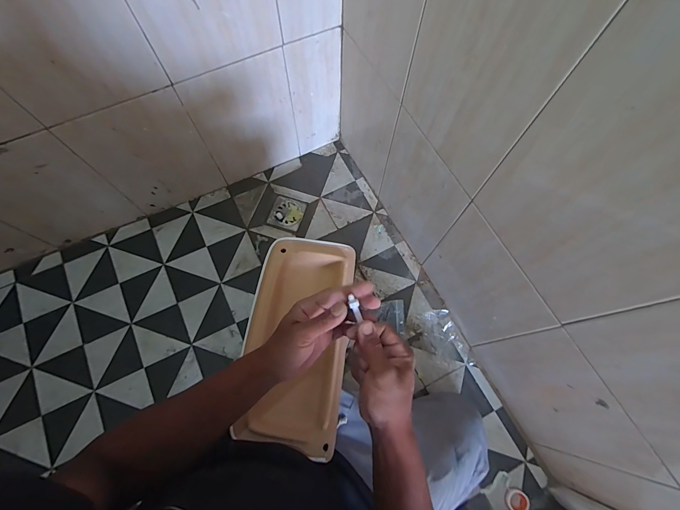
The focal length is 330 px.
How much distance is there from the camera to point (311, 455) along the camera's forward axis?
51.4cm

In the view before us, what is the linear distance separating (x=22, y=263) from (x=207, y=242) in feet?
1.78

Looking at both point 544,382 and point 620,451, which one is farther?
point 544,382

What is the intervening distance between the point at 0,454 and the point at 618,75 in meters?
1.38

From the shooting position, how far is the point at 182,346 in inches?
35.51

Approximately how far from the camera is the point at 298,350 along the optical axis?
385 mm

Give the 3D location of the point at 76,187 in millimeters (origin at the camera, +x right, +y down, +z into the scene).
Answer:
(-661, -170, 835)

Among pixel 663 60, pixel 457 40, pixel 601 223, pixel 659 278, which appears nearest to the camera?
pixel 663 60

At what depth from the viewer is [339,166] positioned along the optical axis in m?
1.10

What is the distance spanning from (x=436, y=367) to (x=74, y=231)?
109.4cm

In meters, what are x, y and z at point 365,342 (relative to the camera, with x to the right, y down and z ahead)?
(0.030, 0.103, 0.392)

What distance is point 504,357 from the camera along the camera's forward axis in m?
0.78

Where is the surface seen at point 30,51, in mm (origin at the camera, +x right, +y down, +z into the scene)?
(-513, -336, 550)

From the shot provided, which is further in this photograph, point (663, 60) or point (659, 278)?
point (659, 278)

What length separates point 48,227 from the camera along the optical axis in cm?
92.6

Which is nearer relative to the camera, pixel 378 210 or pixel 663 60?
pixel 663 60

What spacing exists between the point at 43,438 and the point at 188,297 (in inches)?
18.66

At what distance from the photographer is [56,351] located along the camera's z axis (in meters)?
0.90

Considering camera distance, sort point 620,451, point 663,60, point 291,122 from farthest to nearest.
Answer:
point 291,122
point 620,451
point 663,60

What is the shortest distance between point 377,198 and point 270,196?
1.125 ft

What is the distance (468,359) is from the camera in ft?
2.92

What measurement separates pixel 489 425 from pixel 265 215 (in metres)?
0.85

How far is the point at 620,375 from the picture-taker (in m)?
0.47
